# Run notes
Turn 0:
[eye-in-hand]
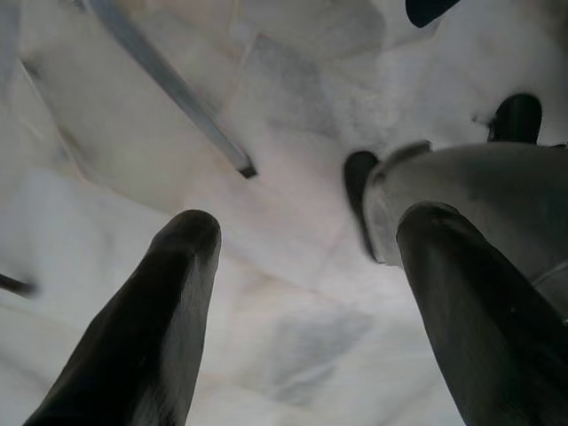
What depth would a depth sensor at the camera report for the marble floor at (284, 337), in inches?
25

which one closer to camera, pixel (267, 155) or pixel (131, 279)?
pixel (131, 279)

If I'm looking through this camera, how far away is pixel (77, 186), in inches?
23

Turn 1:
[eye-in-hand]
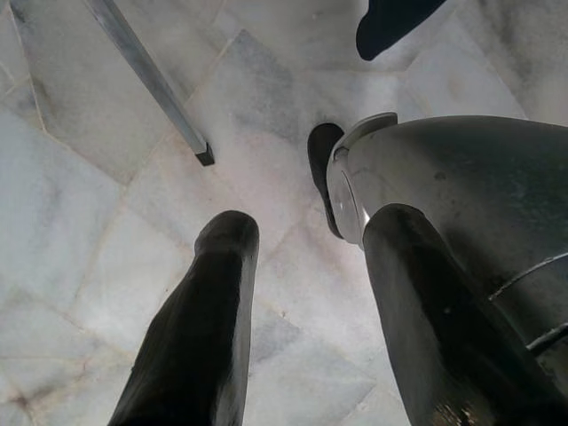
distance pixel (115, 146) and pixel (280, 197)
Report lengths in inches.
11

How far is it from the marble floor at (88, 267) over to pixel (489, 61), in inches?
29

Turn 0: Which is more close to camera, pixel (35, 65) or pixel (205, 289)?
pixel (205, 289)

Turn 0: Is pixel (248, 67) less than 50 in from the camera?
yes

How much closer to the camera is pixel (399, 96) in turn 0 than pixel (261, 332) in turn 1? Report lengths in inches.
4

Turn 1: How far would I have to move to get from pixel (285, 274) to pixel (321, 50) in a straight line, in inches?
14

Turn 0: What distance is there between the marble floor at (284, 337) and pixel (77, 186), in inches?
17

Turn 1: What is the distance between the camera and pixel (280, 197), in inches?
24

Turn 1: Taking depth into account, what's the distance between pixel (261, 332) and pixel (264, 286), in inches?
3

